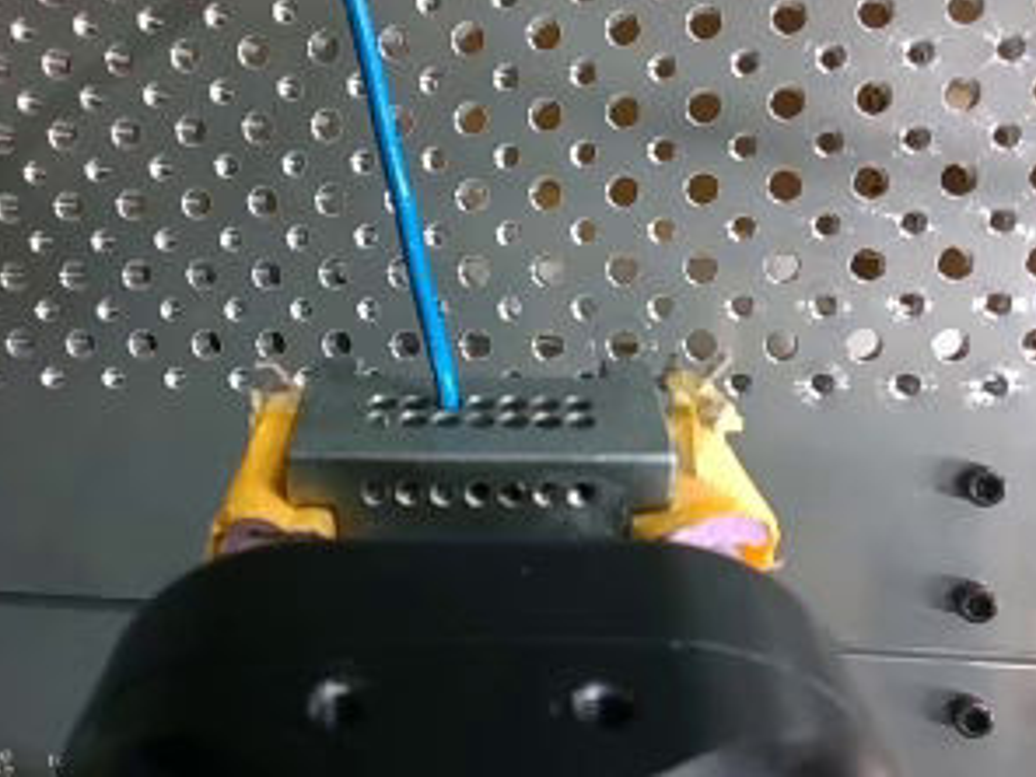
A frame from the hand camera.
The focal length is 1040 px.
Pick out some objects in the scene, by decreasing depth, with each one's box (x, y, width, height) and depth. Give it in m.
black bolt: [948, 693, 46, 45], 0.269 m
black bolt: [948, 581, 50, 42], 0.266 m
black bolt: [956, 466, 48, 42], 0.261 m

